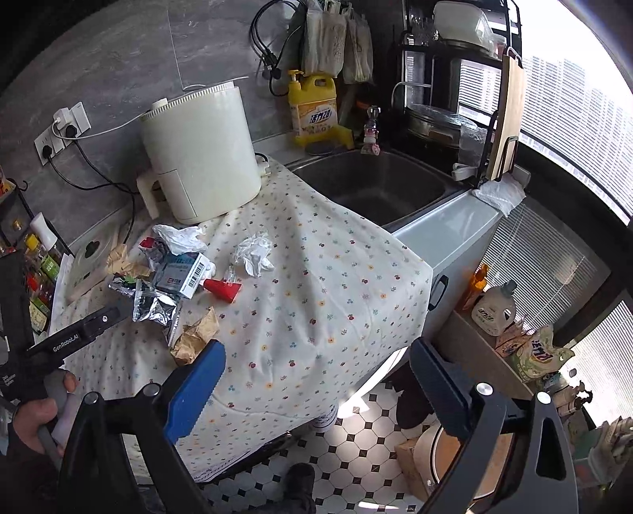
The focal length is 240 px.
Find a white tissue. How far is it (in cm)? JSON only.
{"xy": [253, 253], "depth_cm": 34.4}
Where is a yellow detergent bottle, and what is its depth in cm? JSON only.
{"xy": [313, 107], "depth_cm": 56.0}
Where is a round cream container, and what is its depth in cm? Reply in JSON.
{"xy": [452, 452], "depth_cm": 44.6}
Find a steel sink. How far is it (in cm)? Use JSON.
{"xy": [368, 186], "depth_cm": 68.2}
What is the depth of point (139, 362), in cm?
25.4
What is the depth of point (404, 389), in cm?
101.4
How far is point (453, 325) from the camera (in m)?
0.884
